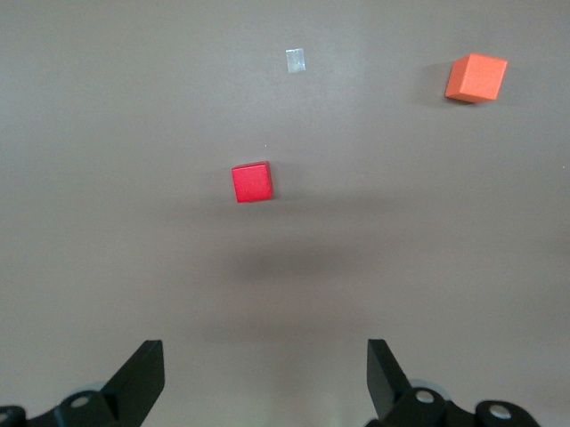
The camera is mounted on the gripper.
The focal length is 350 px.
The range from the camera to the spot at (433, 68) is 0.483 meters.
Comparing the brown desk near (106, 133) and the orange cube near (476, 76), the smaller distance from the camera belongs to the orange cube.
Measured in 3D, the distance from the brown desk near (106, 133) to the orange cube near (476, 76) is 0.523 meters.
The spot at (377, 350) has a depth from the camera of 0.137 meters.
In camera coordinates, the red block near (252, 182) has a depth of 0.477 meters.
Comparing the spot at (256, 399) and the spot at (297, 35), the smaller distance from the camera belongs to the spot at (297, 35).
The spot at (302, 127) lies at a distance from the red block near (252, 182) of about 0.113 meters.
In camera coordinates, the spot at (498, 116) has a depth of 0.497 meters.
